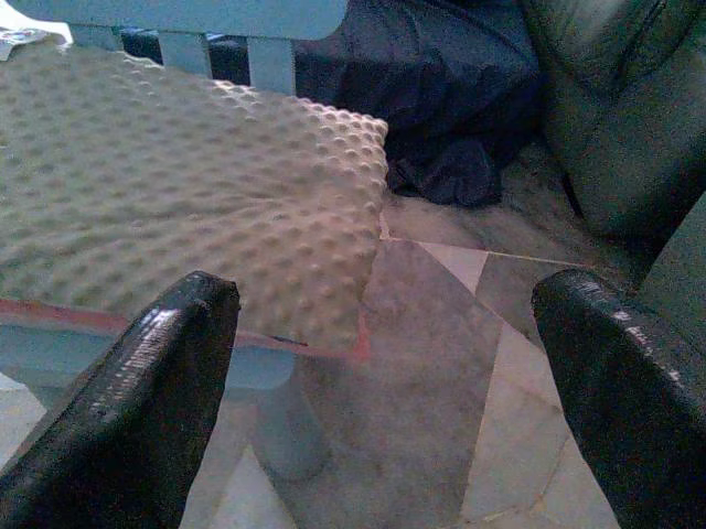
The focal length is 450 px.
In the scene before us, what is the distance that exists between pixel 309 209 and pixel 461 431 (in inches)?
18.58

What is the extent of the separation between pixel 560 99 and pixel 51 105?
809 millimetres

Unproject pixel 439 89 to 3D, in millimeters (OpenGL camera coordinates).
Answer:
(165, 328, -846)

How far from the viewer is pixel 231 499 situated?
0.599m

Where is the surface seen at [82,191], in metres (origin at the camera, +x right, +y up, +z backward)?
(-0.218, 0.058, -0.359)

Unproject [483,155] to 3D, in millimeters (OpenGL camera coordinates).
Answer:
(267, 218, -912)

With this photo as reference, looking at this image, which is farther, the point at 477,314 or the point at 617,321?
the point at 477,314

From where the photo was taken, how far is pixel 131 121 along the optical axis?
39.8cm

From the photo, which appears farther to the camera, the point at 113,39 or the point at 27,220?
the point at 113,39

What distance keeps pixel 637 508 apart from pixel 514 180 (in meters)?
0.978

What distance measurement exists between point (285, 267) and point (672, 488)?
0.285 metres

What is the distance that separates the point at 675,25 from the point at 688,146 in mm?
161

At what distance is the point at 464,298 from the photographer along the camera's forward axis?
0.805 m

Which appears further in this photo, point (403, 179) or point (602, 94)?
point (403, 179)

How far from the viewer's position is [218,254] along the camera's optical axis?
1.095ft

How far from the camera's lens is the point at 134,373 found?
6.2 cm

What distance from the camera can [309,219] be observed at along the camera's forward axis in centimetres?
35.2

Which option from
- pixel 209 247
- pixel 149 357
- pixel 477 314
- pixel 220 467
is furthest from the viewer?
pixel 477 314

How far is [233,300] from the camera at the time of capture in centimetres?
9.7

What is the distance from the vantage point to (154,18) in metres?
0.425

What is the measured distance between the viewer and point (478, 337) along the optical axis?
0.763 m

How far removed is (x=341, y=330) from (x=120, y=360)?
0.268 m

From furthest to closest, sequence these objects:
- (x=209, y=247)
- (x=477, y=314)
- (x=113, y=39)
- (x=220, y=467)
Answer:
(x=477, y=314), (x=220, y=467), (x=113, y=39), (x=209, y=247)
